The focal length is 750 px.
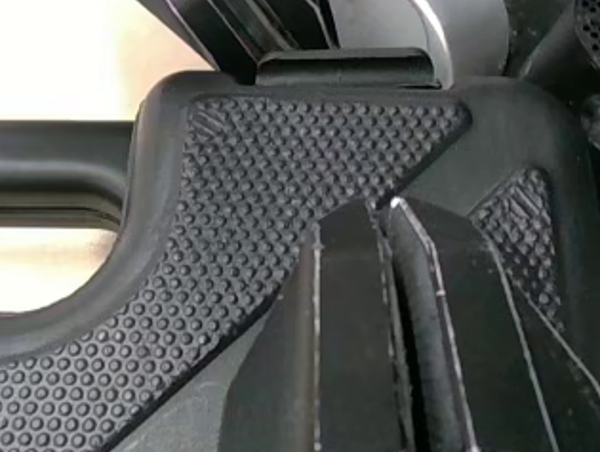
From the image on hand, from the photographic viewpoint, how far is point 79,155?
133 millimetres

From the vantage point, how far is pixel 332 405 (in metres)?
0.06

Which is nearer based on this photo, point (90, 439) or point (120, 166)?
point (90, 439)

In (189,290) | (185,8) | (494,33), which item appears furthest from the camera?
(494,33)

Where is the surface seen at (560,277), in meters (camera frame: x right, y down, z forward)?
(0.037, 0.007, 0.104)

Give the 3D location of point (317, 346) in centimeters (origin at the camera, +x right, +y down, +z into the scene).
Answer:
(0.2, 1.0, 6.3)

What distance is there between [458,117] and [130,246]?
0.05 m

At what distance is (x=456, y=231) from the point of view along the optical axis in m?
0.08

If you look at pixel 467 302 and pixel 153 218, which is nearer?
pixel 467 302

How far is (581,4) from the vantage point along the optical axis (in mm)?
265

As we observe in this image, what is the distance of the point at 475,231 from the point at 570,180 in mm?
36

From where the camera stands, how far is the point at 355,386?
0.197 feet

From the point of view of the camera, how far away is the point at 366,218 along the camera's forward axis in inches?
3.47

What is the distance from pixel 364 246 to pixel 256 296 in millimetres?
25

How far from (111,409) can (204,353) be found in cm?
1.3

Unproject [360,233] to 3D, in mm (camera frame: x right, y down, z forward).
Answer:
(7, 1, 82)

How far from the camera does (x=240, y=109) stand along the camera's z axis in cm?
11.5

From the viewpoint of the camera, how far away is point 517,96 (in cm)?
11.7

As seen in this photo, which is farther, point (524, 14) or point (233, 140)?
point (524, 14)

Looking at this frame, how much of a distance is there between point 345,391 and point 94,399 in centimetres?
4.3

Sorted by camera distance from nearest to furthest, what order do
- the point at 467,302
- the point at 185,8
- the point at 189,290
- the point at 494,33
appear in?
the point at 467,302, the point at 189,290, the point at 185,8, the point at 494,33

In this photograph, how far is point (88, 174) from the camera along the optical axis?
13.4cm

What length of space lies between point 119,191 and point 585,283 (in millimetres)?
79
